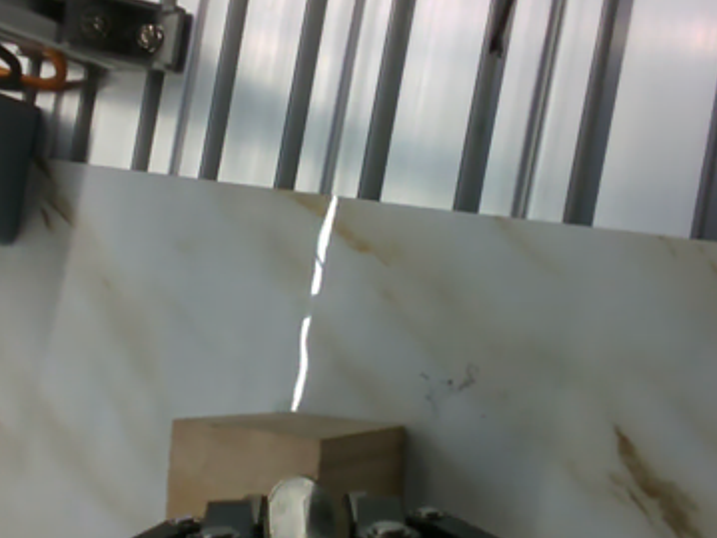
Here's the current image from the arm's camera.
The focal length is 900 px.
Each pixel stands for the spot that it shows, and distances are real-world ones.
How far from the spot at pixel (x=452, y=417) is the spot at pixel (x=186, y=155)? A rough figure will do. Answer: 165 millimetres.
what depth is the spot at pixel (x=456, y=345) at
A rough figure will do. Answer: 318 millimetres.
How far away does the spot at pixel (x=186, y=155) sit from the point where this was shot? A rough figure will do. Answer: 390 millimetres.
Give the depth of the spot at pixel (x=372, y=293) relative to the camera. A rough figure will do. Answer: 336 millimetres.
